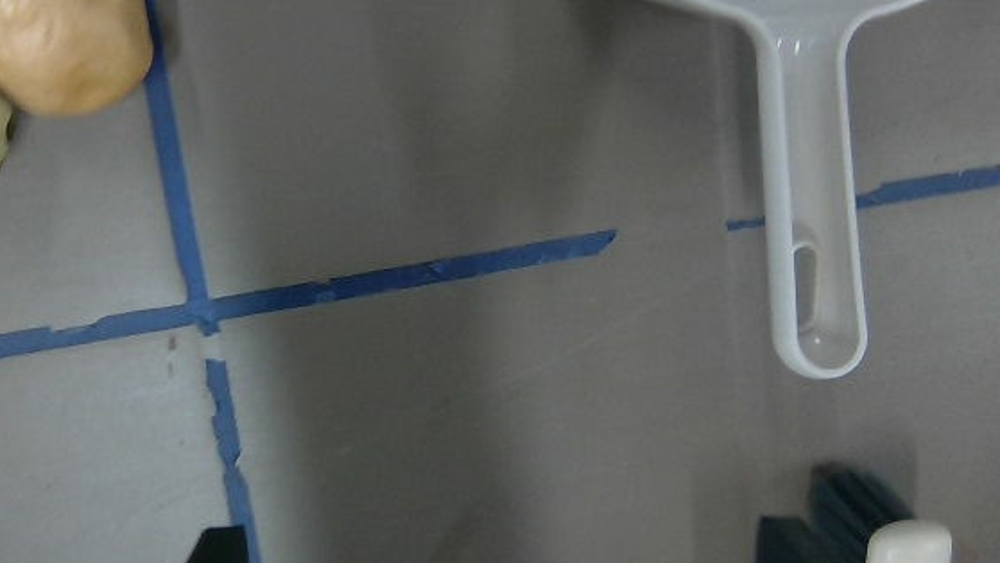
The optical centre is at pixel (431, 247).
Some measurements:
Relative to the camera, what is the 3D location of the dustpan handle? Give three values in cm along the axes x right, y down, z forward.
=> 13.8, -3.3, 30.6
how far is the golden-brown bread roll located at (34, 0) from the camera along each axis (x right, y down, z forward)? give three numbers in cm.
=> -13.3, -8.2, 27.8
